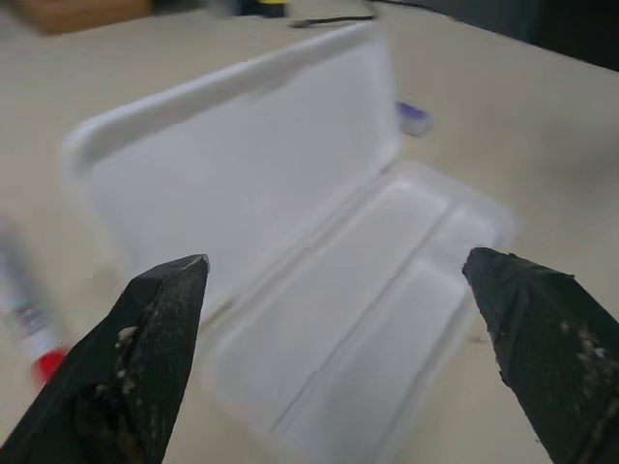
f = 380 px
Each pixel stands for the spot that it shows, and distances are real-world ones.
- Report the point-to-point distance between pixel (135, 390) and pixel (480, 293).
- 7.9 centimetres
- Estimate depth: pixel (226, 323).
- 18.5 centimetres
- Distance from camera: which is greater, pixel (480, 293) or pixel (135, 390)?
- pixel (480, 293)
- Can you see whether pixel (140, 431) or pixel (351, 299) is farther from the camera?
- pixel (351, 299)
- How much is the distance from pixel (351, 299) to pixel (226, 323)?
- 6.6 centimetres
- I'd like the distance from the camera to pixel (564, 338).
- 6.6 centimetres
